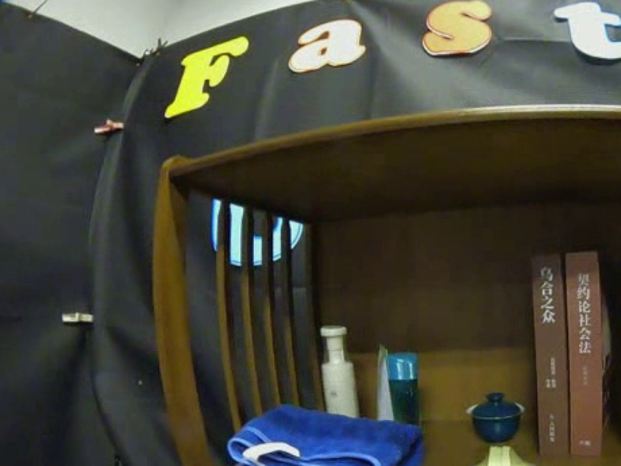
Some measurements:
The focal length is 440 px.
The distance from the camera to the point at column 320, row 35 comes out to 127.4 cm.
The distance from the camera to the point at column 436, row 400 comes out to 60.0 cm.
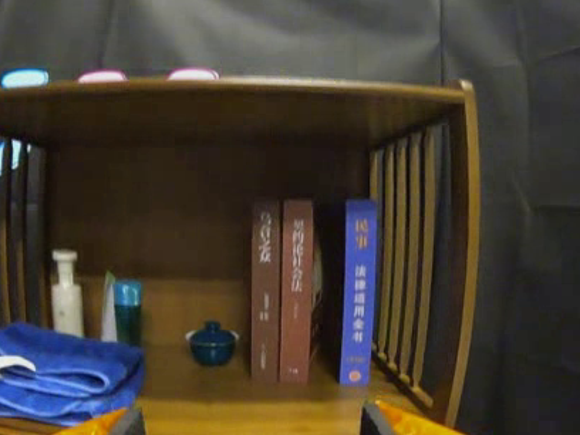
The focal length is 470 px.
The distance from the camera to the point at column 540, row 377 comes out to 84.5 cm.
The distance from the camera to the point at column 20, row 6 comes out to 97.1 cm.
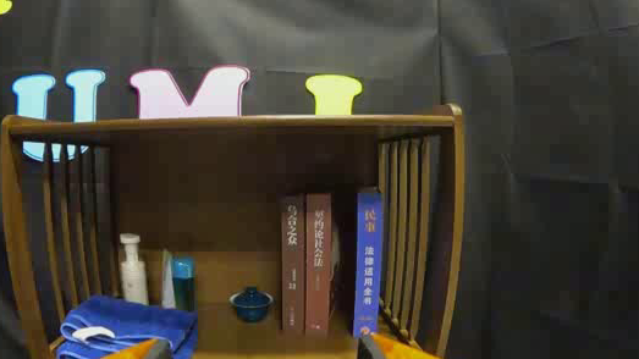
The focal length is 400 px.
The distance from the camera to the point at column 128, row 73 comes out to 102.0 cm.
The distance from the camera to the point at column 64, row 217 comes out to 52.4 cm.
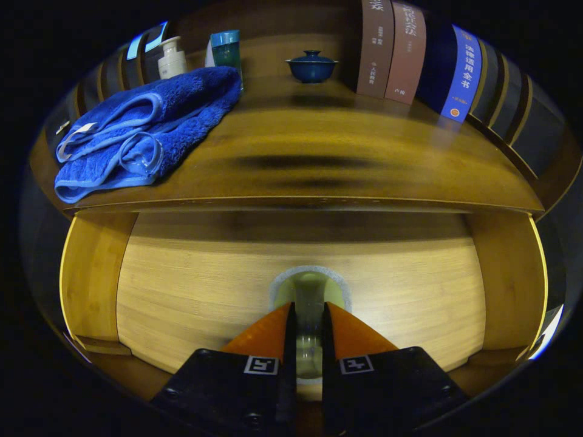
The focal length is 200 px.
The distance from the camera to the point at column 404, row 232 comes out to 20.0 cm.
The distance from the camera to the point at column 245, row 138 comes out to 12.4 cm.
